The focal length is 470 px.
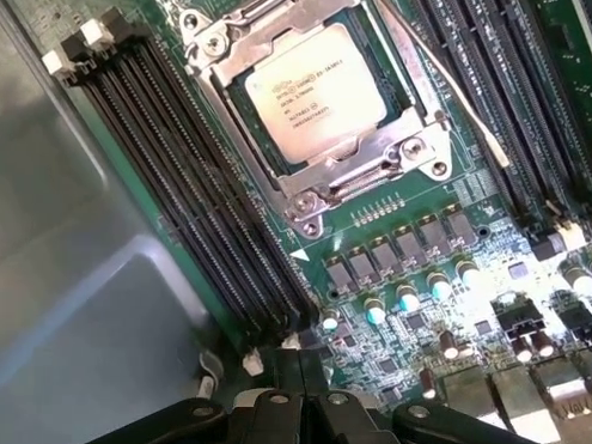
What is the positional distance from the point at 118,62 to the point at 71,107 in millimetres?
30

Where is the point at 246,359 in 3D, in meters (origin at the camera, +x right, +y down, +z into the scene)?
(-0.022, 0.061, 0.210)

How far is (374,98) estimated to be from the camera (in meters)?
0.172

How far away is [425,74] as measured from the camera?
173mm

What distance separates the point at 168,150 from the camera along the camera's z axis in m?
0.195

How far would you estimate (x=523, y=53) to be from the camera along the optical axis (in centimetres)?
16.5

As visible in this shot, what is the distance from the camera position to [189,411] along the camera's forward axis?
3.85 inches

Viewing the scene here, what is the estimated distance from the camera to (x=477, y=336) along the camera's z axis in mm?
211

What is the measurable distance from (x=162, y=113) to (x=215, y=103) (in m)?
0.022

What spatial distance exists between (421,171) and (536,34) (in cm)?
5.9

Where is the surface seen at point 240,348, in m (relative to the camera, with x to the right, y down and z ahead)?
(-0.026, 0.060, 0.221)

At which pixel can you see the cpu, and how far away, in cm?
(313, 95), 17.3 cm

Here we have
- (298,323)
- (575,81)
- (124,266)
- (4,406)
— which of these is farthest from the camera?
(298,323)

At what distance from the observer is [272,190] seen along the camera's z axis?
7.70 inches

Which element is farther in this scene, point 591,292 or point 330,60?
point 591,292

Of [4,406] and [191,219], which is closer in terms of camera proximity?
[4,406]

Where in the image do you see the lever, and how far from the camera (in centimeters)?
(441, 67), 16.9 centimeters

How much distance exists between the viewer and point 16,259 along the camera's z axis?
0.451ft

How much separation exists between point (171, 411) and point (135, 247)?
113mm
